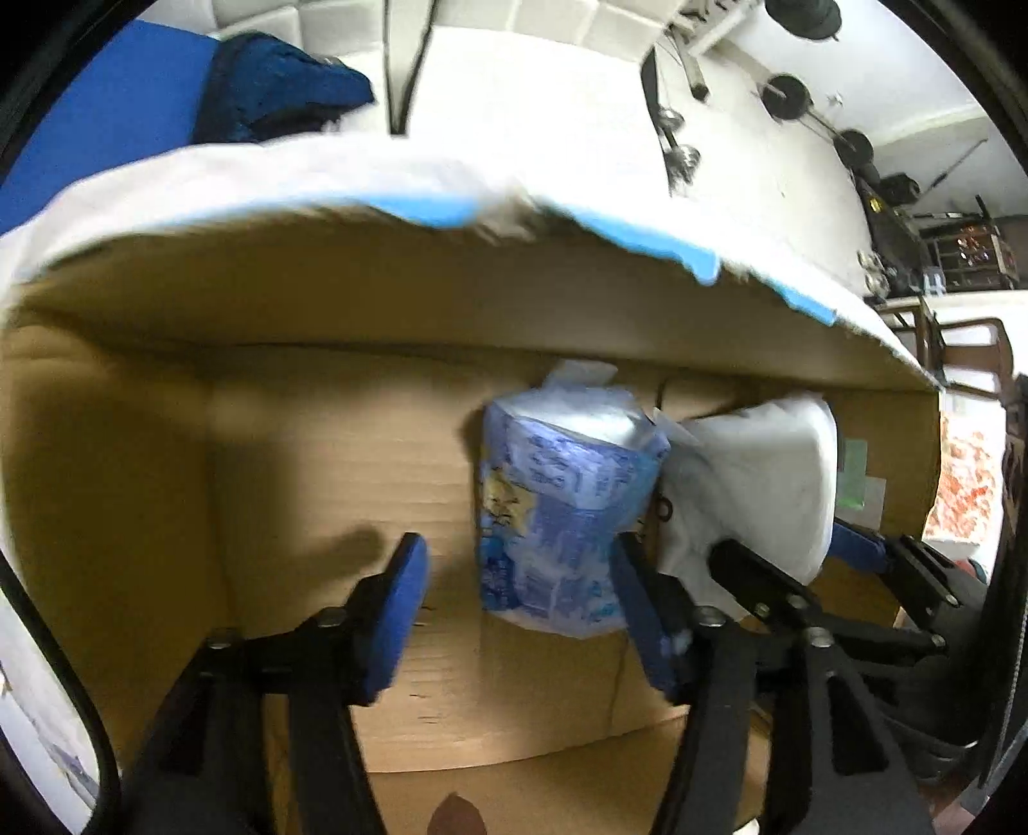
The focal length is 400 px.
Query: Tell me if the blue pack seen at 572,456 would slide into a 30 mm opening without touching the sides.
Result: No
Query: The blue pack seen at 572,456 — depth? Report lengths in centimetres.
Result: 12.4
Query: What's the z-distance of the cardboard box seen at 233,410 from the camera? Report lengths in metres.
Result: 0.128
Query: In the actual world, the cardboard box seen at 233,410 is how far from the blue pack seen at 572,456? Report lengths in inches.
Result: 5.2
